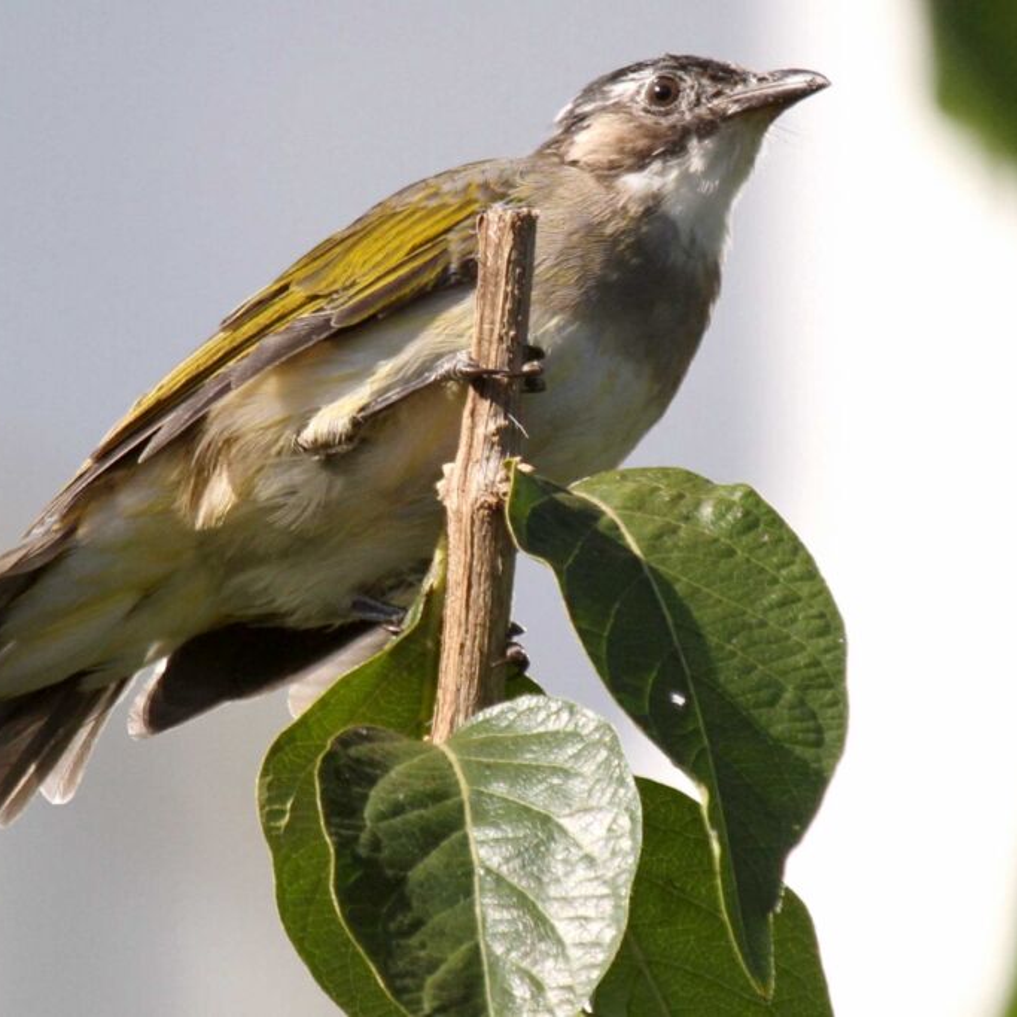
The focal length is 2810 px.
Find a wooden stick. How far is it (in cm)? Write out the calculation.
Pixel: (487, 475)
Endpoints: (445, 737), (509, 210)
Apparent size = √((509 - 445)² + (737 - 210)²) = 531 px
Actual size ≈ 7.9 cm
Distance from the camera = focal length × actual size / apparent size = 2810 × 7.9 / 531 = 41.8 cm
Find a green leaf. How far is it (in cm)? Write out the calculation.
Pixel: (705, 652)
Endpoints: (623, 469), (769, 992)
Apparent size = √((769 - 623)² + (992 - 469)²) = 543 px
Actual size ≈ 7.5 cm
Distance from the camera = focal length × actual size / apparent size = 2810 × 7.5 / 543 = 38.8 cm
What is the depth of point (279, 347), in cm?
60.3
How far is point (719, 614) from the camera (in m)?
0.395
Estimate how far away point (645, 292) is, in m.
0.619
